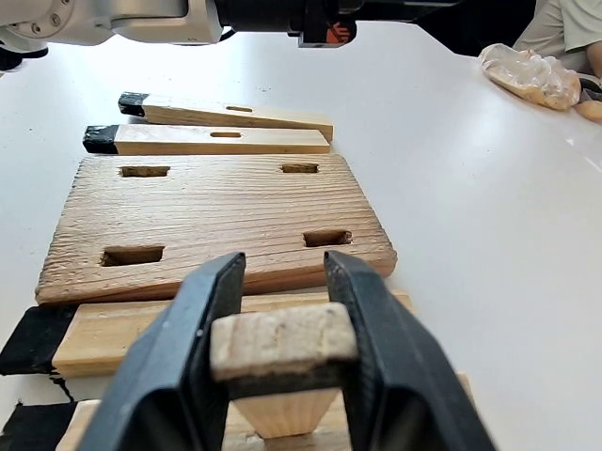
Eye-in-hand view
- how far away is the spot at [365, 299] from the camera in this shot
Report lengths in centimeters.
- 6.8 centimeters.
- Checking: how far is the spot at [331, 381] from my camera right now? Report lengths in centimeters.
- Close to 6.4 centimeters.
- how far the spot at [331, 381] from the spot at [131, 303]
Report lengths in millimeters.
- I'd say 114 millimeters.
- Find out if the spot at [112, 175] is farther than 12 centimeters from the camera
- Yes.
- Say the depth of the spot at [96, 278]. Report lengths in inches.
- Maybe 5.5 inches.
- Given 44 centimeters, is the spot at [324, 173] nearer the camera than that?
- Yes.
